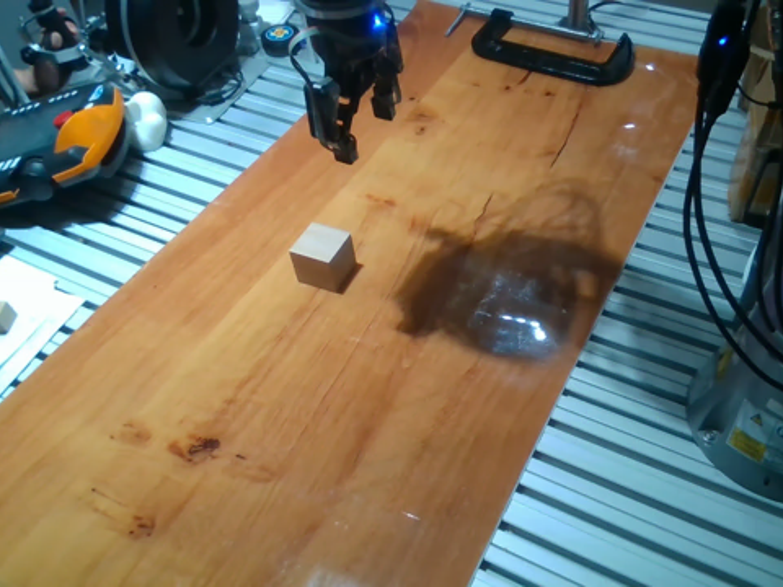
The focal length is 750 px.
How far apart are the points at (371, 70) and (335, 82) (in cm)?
5.1
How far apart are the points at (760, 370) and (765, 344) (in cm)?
2.7
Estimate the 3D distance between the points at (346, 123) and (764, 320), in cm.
45.5
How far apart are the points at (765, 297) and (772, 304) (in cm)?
1.0
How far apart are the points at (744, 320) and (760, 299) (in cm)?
2.6
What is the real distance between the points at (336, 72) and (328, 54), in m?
0.02
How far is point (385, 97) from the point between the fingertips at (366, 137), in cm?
5.1
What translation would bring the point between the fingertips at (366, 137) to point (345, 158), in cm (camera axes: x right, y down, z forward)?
-1.8, 3.1, -4.1
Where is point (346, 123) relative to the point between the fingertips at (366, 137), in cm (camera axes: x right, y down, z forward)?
-1.1, -0.1, -6.9
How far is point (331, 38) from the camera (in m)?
0.72
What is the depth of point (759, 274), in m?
0.71
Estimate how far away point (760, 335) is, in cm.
69.0
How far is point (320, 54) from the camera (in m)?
0.74
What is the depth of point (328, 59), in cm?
73.8
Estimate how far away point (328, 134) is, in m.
0.76
